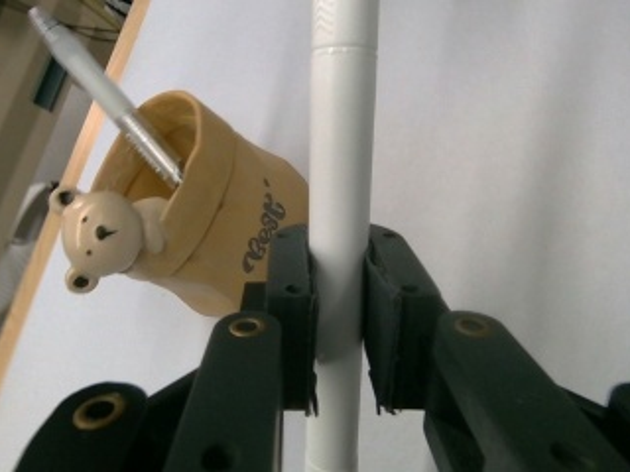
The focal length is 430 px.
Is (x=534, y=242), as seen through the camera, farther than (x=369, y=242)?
Yes

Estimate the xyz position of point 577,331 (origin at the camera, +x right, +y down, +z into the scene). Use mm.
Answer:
(82, 30, 139)

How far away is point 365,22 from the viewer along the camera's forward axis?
80 mm

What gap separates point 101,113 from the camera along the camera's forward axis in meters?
0.450

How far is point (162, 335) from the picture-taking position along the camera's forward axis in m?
0.246

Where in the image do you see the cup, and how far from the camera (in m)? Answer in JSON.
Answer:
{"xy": [207, 221], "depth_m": 0.158}

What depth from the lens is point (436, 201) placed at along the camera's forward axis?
180 millimetres

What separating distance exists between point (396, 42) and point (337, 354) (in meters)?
0.183

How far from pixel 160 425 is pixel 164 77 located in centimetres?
34.6

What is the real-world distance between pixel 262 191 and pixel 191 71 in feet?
0.658

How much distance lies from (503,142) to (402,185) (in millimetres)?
43

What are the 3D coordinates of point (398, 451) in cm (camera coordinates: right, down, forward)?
(3.0, 7.8, 15.6)

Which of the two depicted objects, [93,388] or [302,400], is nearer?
[93,388]

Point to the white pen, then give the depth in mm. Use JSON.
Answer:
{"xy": [339, 197], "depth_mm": 87}

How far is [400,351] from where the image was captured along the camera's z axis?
0.079m

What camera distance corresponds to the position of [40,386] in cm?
30.0

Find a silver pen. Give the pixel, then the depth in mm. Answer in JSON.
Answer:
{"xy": [107, 101], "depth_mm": 175}

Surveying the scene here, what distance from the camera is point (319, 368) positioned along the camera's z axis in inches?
3.75

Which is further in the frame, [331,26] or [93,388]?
[331,26]

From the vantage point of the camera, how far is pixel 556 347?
0.141m
